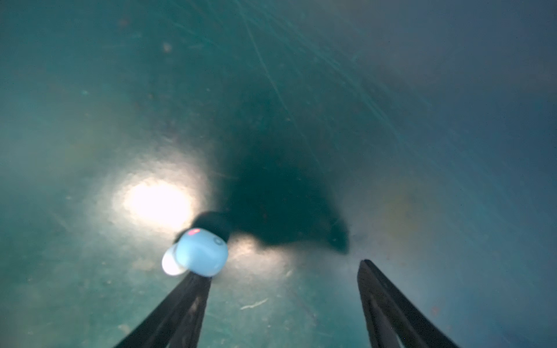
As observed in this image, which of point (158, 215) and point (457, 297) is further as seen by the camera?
point (457, 297)

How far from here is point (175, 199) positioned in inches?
3.43

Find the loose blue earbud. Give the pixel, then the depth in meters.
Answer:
(196,253), 0.081 meters

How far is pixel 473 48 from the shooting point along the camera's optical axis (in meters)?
0.085

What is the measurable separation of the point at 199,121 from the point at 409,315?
98 millimetres

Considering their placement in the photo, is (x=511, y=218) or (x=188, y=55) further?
(x=511, y=218)

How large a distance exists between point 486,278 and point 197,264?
16.7 centimetres

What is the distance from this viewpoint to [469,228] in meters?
0.109

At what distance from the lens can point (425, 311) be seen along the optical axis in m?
0.120

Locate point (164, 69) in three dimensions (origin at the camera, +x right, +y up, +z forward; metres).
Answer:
(-0.044, 0.032, 0.075)

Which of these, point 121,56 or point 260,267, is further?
point 260,267

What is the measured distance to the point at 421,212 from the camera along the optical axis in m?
0.103

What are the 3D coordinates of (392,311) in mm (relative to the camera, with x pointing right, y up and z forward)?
(39, -51, 69)

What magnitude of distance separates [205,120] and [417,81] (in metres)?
0.093

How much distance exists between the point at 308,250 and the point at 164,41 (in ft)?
0.352

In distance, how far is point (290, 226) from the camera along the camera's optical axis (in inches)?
3.79

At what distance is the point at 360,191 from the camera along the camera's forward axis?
0.096 m

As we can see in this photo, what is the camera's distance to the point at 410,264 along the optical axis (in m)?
0.110
